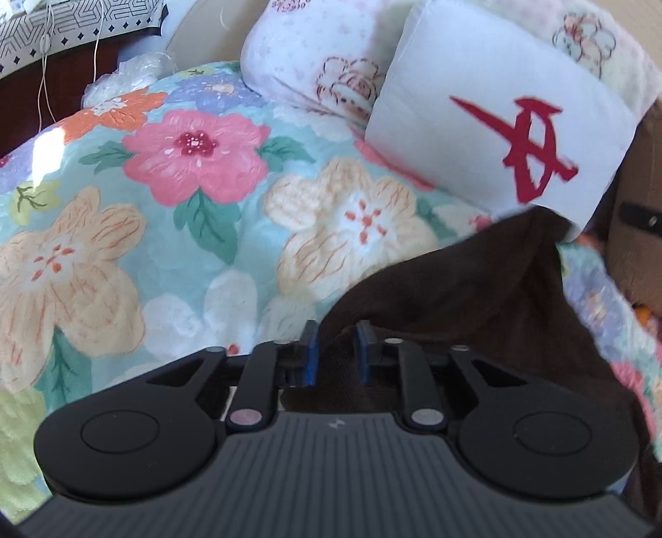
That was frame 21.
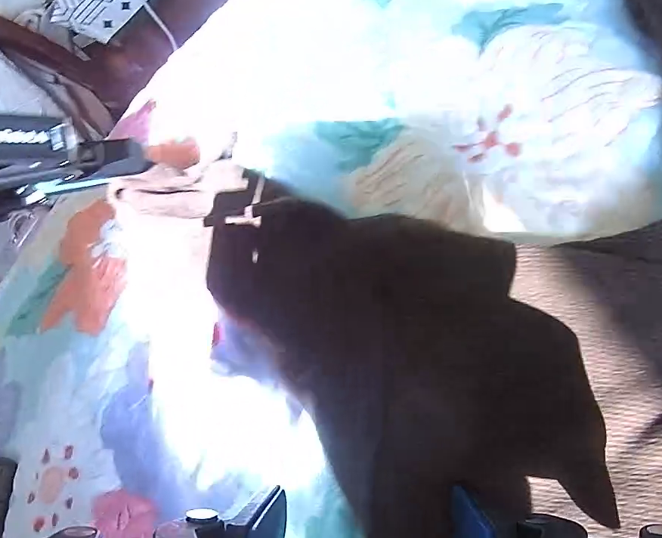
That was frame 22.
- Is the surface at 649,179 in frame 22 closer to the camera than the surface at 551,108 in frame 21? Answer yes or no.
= yes
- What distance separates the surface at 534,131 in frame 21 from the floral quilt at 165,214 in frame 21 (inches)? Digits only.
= 14.6
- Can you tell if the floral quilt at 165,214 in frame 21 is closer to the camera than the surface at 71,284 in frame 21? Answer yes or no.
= no
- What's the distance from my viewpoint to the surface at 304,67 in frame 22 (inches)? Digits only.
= 14.3
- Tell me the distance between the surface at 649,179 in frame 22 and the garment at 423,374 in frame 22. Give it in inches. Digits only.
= 4.0
